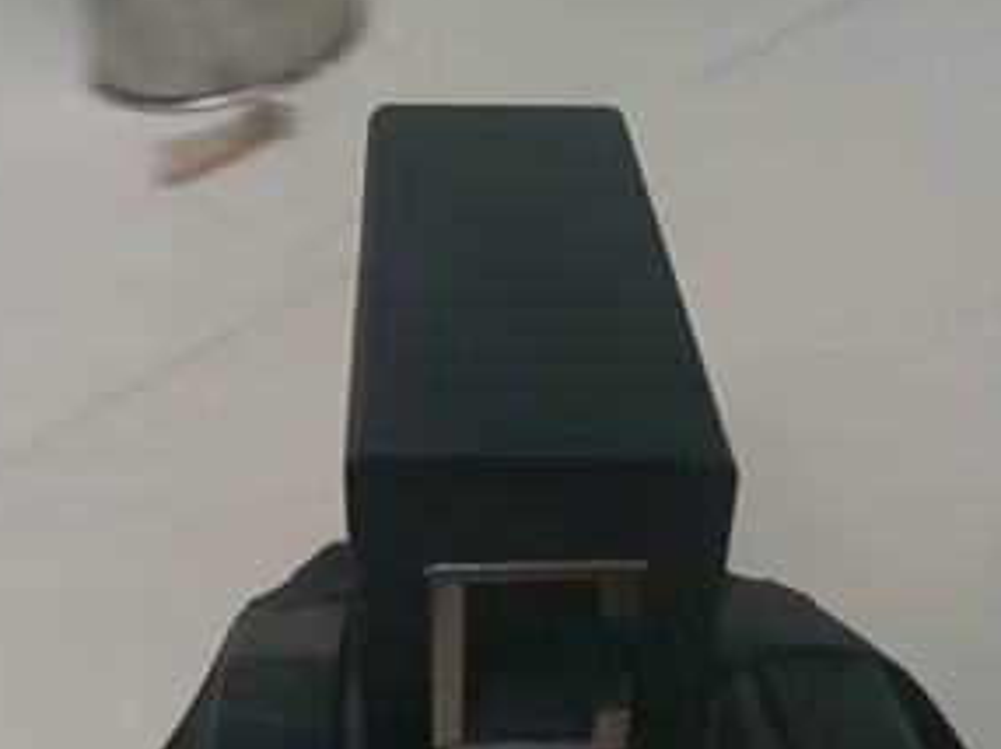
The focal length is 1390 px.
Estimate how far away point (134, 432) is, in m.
0.231
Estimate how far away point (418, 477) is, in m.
0.068
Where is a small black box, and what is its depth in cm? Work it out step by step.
Location: (540, 449)
Edge pixels: (358, 600), (715, 600)
Size in the image = 715 - 358 = 357 px
True size: about 1.8 cm
Distance = focal length * true size / size in the image = 1390 * 1.8 / 357 = 7.0 cm
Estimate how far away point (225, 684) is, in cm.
7.3
